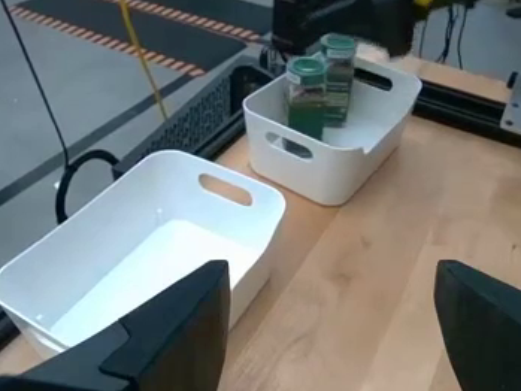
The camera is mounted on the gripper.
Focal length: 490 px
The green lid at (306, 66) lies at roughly 51.8 cm from the camera.
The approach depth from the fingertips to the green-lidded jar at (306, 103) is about 43.3 cm.
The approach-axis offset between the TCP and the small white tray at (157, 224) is 33.9 cm.
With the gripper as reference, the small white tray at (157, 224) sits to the left.
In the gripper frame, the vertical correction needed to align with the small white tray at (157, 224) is 12.3 cm down.
